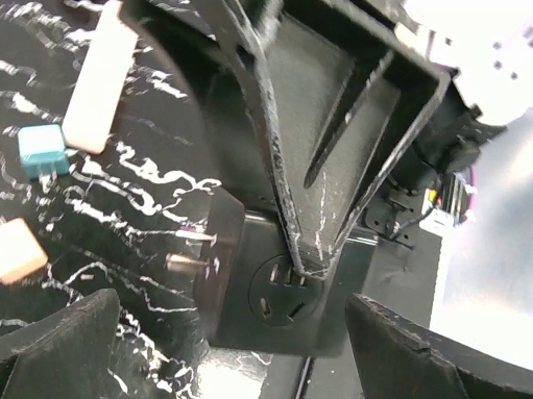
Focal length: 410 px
Which direction, right or left, would a robot push the black plug to get it to the teal cube at (41, 149)?
a. left b. right
-> a
If someone slid the black plug over to the teal cube at (41, 149), would it travel up or down in the frame?
a. down b. up
-> b
gripper goes 50 centimetres forward, fingertips past the teal cube at (41, 149)?
a. No b. Yes
-> b
